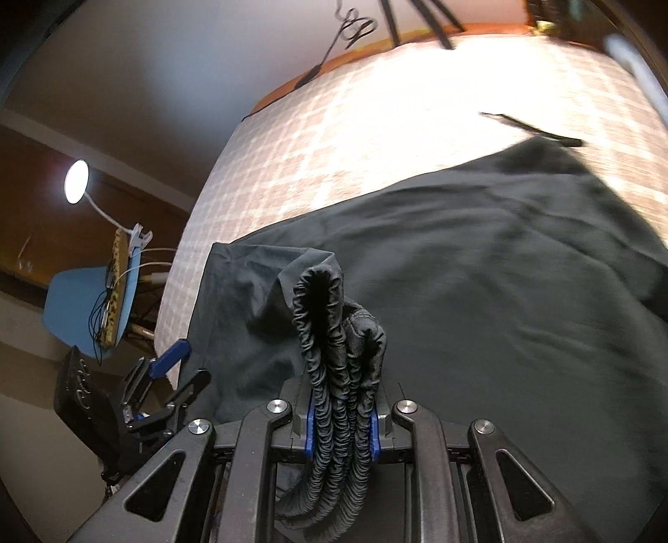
| pixel (417, 350) vs pixel (251, 131) nearer | pixel (417, 350) |
| pixel (449, 111) vs pixel (118, 298) nearer | pixel (449, 111) |
| pixel (252, 269) vs pixel (540, 409) nearer | pixel (540, 409) |
| Euclidean pixel (417, 350)–pixel (228, 92) | 69.8 cm |
| camera-to-pixel (228, 92) distance | 46.5 cm |
| estimated 3D distance, pixel (251, 131) to pixel (540, 409) | 55.0 cm |
